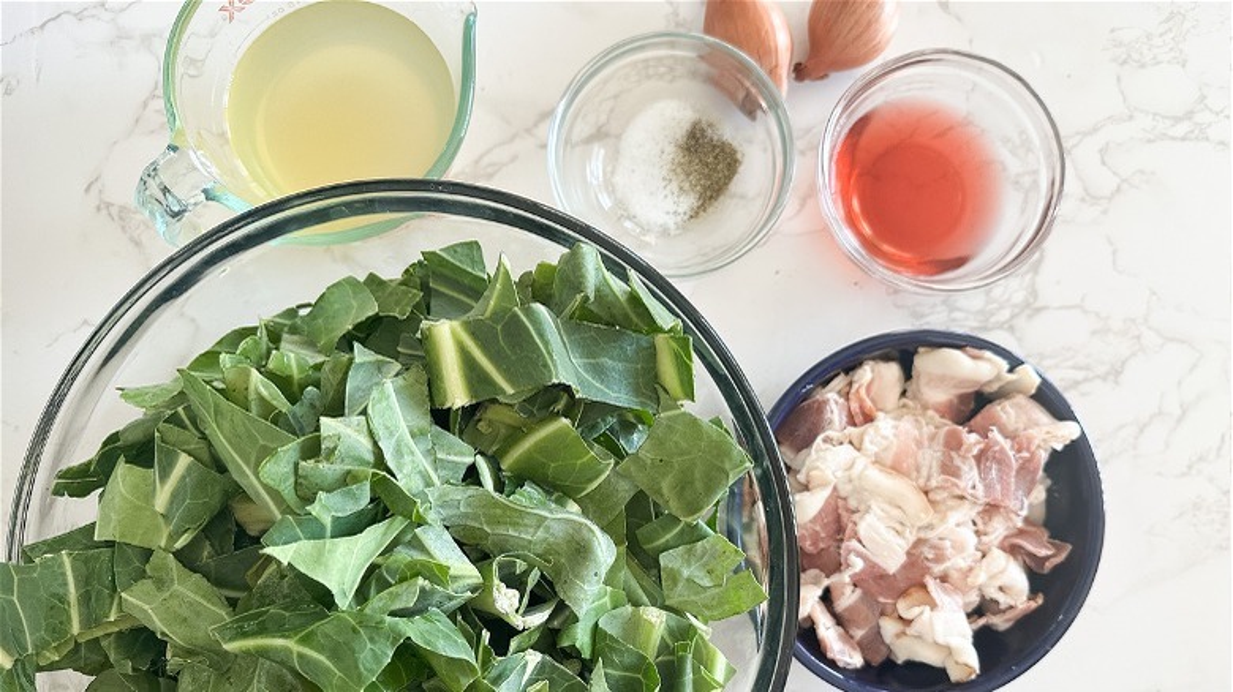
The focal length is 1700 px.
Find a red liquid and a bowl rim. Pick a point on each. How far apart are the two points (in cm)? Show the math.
Red liquid: pixel (917, 187), depth ≈ 65.0 cm
Bowl rim: pixel (750, 71), depth ≈ 63.1 cm
Difference across the image ≈ 7.8 cm
Depth difference = 65.0 − 63.1 = 1.9 cm
Total distance = √(difference across the image² + depth difference²) = √(7.8² + 1.9²) = 8.0 cm
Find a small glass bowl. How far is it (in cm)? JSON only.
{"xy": [625, 133], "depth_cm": 65.1}
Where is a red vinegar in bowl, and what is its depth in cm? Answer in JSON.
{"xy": [941, 173], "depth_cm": 65.4}
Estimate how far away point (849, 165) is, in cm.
64.8
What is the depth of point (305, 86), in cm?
61.4
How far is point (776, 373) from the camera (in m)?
0.633
